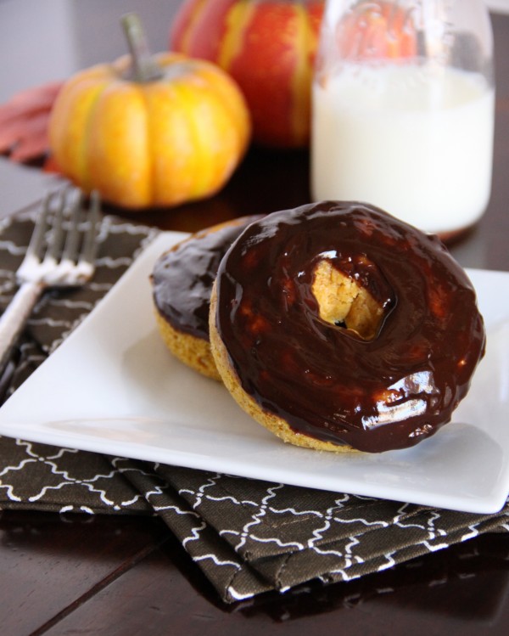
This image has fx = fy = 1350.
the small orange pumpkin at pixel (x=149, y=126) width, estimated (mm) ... 85
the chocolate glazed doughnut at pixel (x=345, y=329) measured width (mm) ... 82
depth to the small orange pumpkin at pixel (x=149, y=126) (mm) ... 562
